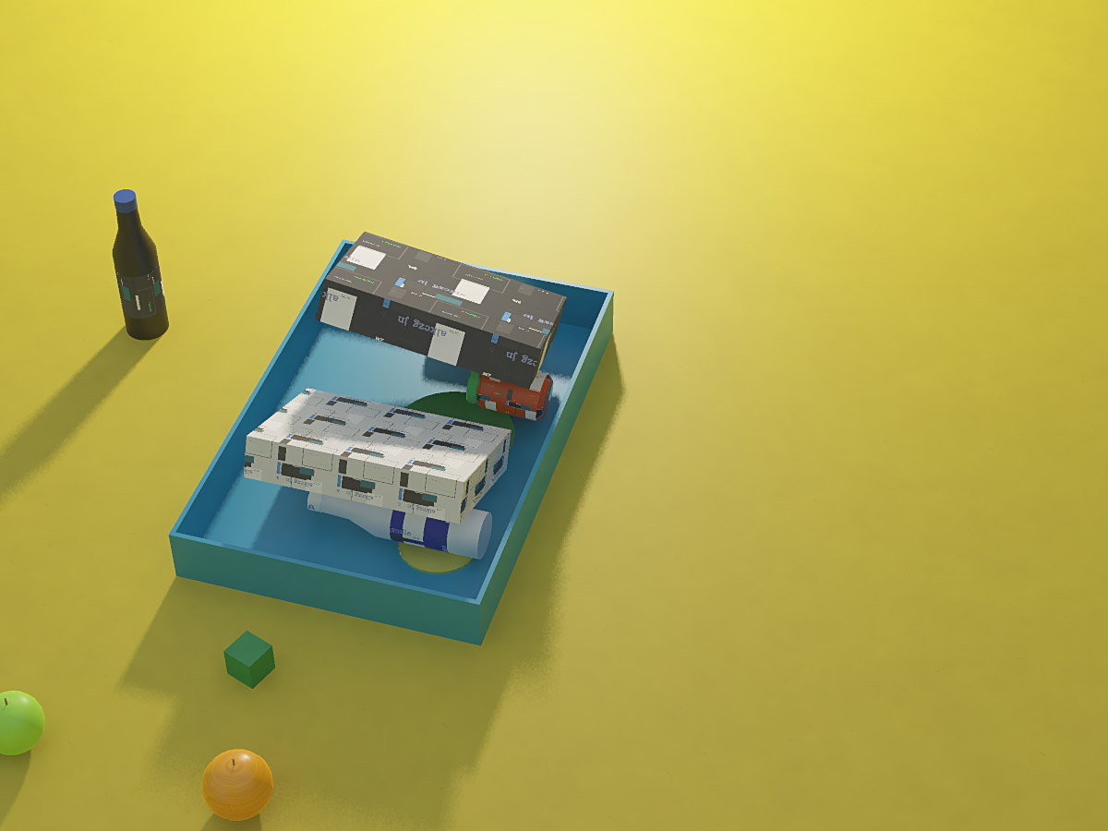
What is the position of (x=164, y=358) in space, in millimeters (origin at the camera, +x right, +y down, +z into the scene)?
(-540, -79, 2921)

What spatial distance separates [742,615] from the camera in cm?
258.0

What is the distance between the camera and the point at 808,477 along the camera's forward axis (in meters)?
2.751

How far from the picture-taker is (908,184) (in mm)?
3208

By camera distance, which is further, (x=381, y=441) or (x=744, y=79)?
(x=744, y=79)

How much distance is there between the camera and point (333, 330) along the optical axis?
9.711 ft

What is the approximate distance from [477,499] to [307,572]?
0.759 ft

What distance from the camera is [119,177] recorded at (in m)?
3.221

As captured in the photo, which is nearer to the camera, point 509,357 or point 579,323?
point 509,357

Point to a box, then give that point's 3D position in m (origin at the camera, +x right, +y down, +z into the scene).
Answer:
[441,308], at (-0.144, -0.137, 2.711)

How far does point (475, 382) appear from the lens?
277.3 centimetres

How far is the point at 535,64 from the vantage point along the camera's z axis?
3.442 meters

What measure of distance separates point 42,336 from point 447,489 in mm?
749

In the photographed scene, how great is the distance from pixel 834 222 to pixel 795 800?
1059mm

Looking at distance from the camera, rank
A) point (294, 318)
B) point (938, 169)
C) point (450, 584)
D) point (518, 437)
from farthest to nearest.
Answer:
point (938, 169) → point (294, 318) → point (518, 437) → point (450, 584)

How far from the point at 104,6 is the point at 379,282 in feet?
3.675

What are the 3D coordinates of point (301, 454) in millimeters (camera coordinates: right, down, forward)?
(-309, 48, 2576)

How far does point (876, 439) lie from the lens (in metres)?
2.804
